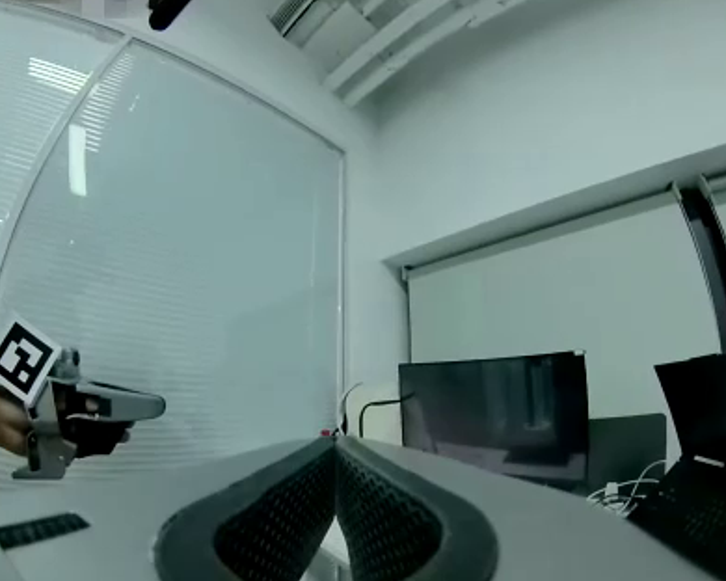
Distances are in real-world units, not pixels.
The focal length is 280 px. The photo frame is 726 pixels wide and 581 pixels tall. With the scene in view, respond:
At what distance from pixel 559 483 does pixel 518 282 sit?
0.780 m

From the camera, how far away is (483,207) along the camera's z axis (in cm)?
116.1

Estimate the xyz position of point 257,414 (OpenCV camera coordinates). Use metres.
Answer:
(-0.348, 0.418, 0.851)

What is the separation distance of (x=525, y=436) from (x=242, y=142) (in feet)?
4.759

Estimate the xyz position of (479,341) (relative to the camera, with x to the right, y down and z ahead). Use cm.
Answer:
(51.7, 22.4, 119.7)

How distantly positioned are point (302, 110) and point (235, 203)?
74.3cm

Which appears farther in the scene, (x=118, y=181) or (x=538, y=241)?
(x=538, y=241)

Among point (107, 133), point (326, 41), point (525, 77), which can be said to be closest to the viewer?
point (107, 133)

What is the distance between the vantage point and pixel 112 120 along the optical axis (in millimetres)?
644

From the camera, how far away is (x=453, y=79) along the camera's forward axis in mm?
1426

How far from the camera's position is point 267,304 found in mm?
976

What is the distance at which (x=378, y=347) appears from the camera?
1338 mm

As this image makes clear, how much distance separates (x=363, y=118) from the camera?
1.752 meters

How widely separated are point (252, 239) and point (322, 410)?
723 mm

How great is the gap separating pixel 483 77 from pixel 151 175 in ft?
5.441

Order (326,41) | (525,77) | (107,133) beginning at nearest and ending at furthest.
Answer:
1. (107,133)
2. (525,77)
3. (326,41)

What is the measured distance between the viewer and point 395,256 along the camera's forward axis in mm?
1461

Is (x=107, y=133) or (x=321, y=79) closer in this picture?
(x=107, y=133)

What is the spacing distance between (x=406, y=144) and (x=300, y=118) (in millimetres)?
651

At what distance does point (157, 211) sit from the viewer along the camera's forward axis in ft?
2.413

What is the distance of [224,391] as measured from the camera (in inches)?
30.89

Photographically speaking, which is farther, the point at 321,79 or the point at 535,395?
the point at 321,79

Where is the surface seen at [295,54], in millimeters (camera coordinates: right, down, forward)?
(-382, -1449, 1395)
